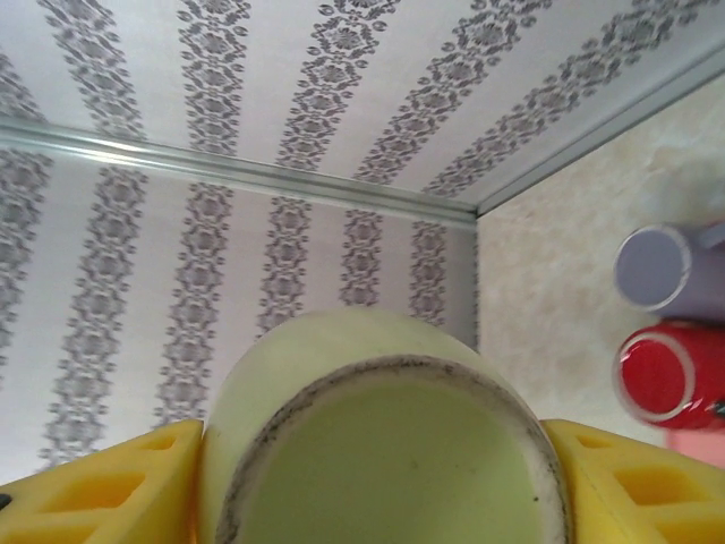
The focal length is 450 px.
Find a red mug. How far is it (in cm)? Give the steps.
Location: (671, 363)
Edge pixels: (669, 322), (669, 427)
Span in the image = 427 − 322 = 105 px
True span ≈ 8.2 cm
Distance from the camera = focal length × true span / span in the image = 450 × 8.2 / 105 = 35.1 cm
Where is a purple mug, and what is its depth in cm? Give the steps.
Location: (671, 265)
Edge pixels: (669, 224), (669, 317)
Span in the image = 317 − 224 = 93 px
True span ≈ 7.6 cm
Distance from the camera = focal length × true span / span in the image = 450 × 7.6 / 93 = 36.8 cm
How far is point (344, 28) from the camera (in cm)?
45.9
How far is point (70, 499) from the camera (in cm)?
6.2
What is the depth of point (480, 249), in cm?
80.1
